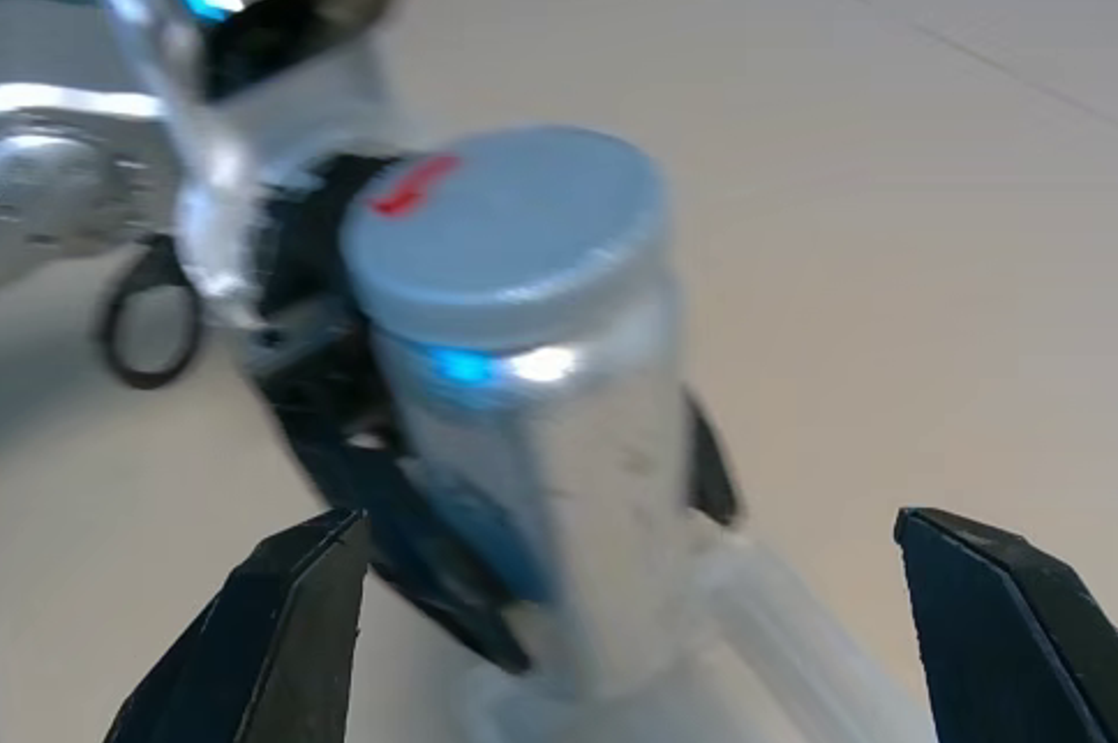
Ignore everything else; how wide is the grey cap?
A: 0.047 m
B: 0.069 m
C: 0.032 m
A

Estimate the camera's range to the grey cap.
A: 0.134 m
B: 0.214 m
A

